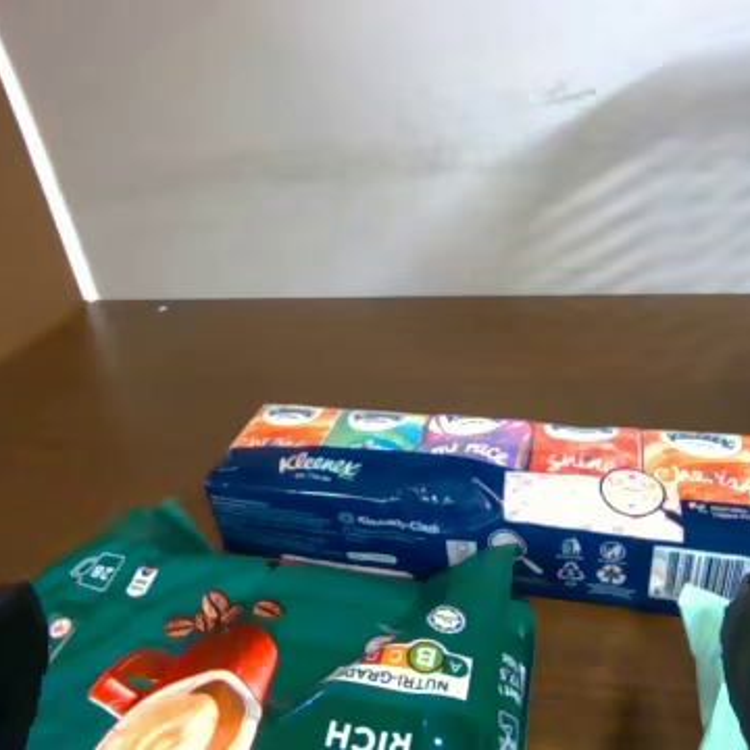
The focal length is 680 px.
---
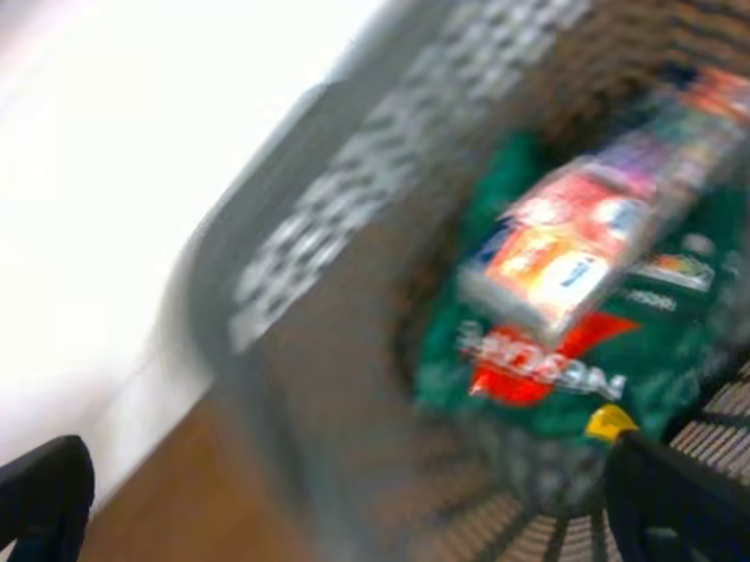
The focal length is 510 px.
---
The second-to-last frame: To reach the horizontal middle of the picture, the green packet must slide right.
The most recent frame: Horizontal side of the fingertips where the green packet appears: right
